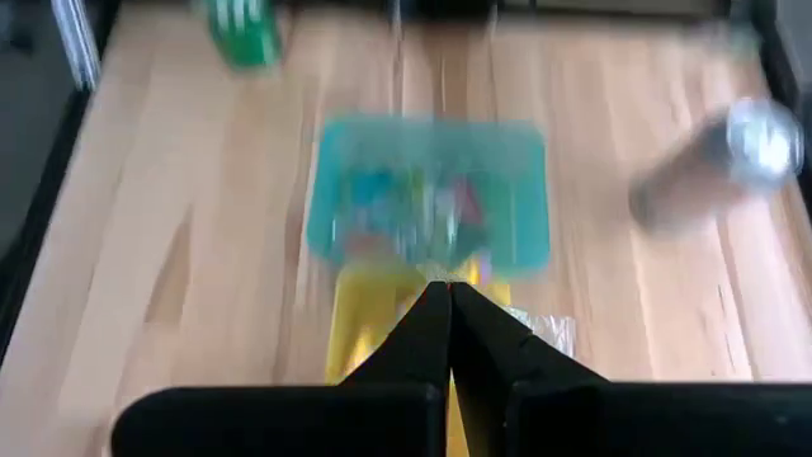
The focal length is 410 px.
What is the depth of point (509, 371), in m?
0.06
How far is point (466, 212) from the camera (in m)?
0.38
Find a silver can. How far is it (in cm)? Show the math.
Position in the image: (740, 159)
Edges: (694, 139), (738, 200)
Size in the image = √((738 - 694)² + (200 - 139)²) = 75 px
True size ≈ 5.6 cm
Distance from the camera = focal length · true size / size in the image = 410 · 5.6 / 75 = 30.6 cm
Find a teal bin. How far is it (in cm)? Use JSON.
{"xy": [486, 151], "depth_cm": 37.1}
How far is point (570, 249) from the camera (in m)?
0.39
